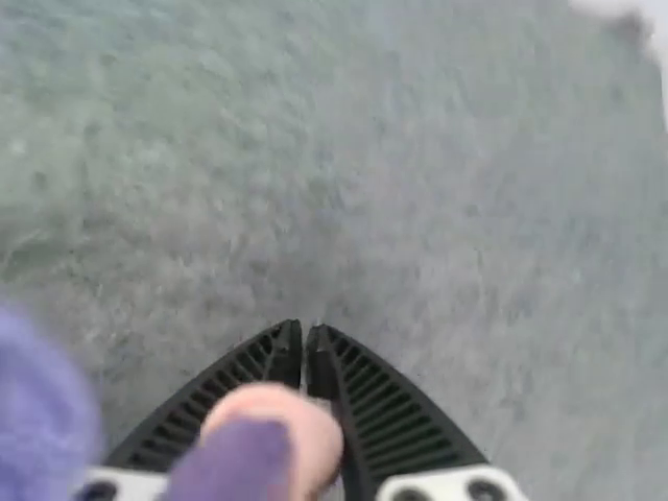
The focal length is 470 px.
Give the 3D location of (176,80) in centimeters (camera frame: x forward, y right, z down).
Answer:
(22.8, -7.2, -7.9)

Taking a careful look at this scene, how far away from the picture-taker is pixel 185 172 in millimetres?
216

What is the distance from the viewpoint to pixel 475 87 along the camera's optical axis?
1.011ft

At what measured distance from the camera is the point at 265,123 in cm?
23.9

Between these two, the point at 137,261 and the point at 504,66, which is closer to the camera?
the point at 137,261

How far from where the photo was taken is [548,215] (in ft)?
0.98

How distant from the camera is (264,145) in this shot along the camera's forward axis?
0.24m

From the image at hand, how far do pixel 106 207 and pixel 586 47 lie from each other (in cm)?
36.6

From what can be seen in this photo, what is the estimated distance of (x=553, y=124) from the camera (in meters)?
0.33

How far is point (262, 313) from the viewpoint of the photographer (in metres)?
0.21

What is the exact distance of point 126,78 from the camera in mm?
218

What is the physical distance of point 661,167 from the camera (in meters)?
0.36

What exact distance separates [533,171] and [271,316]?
20.0 centimetres

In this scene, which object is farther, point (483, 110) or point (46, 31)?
point (483, 110)

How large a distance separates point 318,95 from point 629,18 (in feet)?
1.08

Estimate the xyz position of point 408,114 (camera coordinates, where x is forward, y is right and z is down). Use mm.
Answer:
(279, 47, -77)

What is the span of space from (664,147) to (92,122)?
0.40m

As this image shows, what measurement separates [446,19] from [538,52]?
7.9 cm

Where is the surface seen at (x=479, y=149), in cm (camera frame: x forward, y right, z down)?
(29.3, 9.4, -5.9)

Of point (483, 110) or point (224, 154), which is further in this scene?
point (483, 110)

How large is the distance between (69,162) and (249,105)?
87mm
